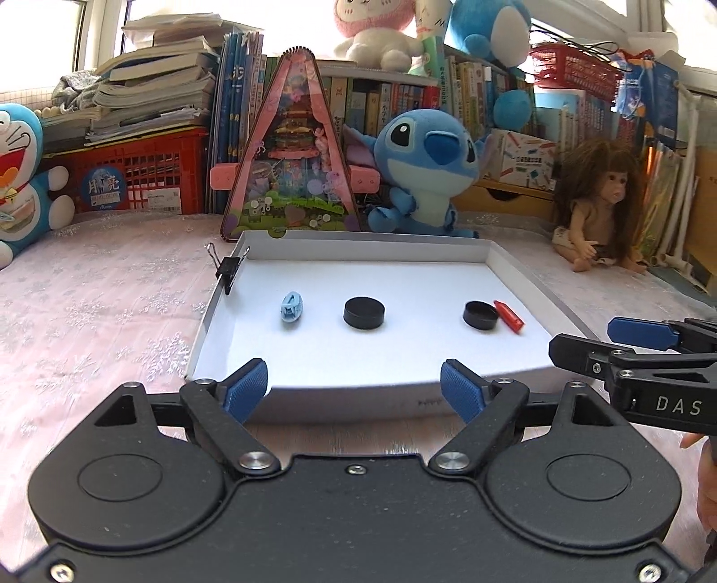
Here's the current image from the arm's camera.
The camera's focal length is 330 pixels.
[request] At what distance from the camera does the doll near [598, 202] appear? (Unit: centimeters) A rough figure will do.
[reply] 46 centimeters
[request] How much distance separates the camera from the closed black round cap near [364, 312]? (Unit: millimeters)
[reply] 269 millimeters
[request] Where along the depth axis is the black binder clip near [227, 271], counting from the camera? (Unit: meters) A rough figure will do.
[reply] 0.26 meters
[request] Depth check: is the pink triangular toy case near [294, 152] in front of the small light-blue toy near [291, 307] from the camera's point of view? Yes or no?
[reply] no
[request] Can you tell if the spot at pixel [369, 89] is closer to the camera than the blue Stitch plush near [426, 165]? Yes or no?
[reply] no
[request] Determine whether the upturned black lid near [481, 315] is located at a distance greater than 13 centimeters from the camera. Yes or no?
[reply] yes
